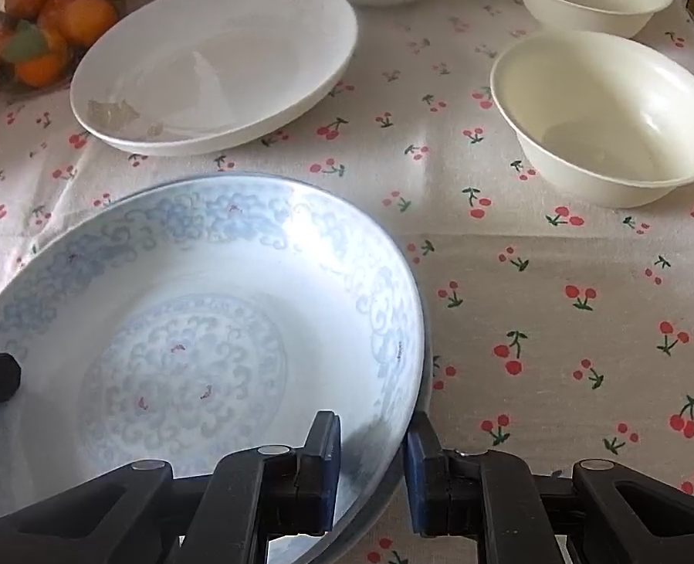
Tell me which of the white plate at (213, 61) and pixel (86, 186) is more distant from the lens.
white plate at (213, 61)
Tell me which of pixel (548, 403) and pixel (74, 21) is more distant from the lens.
pixel (74, 21)
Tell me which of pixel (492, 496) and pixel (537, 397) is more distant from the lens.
pixel (537, 397)
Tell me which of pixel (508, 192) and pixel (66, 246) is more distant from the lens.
pixel (508, 192)
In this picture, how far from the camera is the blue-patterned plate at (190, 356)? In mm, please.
191
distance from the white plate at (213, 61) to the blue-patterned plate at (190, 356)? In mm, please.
219
